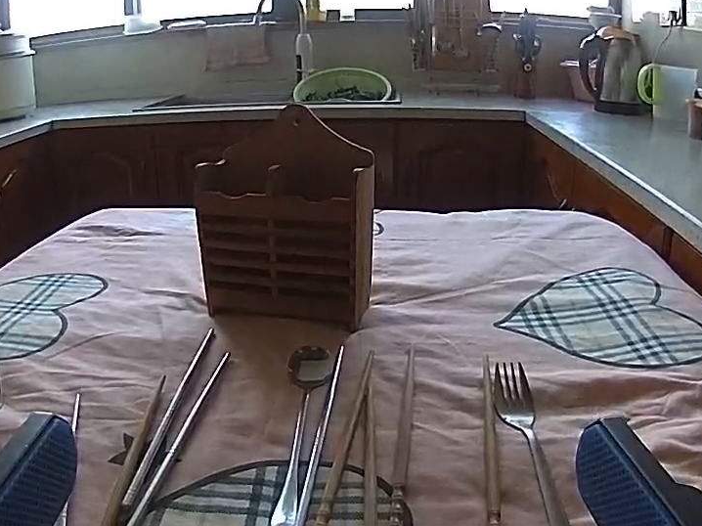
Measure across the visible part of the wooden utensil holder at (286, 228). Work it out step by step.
True span ≈ 18.6 cm
Edges: (273, 317), (298, 102)
Span in the image = √((298 - 273)² + (317 - 102)²) = 216 px
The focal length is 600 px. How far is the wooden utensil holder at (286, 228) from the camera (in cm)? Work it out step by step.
Depth = focal length × true span / span in the image = 600 × 18.6 / 216 = 51.7 cm
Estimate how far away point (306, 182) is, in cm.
50.9
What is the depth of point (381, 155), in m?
1.654
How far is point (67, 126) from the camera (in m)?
1.674
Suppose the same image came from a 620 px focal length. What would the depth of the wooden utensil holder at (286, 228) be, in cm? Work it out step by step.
Depth = focal length × true span / span in the image = 620 × 18.6 / 216 = 53.4 cm
